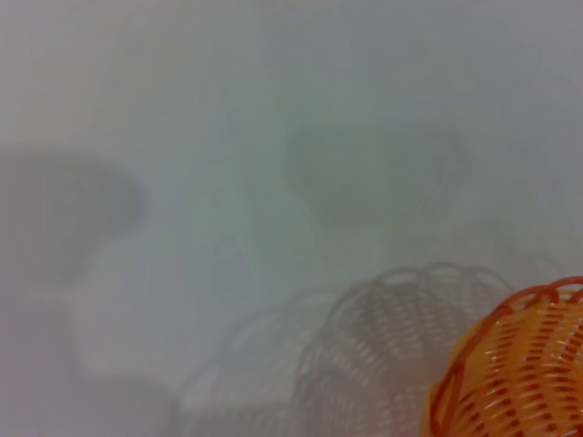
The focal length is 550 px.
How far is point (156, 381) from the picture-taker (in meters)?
0.210

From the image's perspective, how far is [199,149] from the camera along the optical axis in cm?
24.3

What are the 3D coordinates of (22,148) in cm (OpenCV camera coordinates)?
(-9.8, -2.7, 20.9)

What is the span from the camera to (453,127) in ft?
1.048

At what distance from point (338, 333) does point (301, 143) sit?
0.301ft

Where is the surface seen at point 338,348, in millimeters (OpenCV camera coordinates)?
(24, 57, 249)

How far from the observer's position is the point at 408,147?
300mm

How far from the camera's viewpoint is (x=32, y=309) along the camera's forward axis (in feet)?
0.647

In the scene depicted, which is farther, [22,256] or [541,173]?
[541,173]

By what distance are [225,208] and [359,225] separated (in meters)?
0.070

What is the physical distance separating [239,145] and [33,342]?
0.117 meters

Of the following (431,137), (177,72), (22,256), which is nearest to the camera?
(22,256)

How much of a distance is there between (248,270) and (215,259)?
0.015 metres

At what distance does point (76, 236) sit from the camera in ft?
0.691

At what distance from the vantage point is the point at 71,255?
20.8cm

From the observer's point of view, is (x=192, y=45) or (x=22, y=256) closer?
(x=22, y=256)

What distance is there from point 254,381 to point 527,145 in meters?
0.230

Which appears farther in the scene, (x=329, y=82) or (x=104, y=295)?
(x=329, y=82)

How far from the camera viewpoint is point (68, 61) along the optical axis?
226 mm

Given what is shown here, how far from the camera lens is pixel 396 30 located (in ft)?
1.044

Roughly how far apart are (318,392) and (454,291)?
0.096 metres

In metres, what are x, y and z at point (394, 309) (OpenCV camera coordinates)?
(0.053, 0.043, 0.269)

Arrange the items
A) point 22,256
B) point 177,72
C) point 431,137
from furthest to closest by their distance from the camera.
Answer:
point 431,137
point 177,72
point 22,256
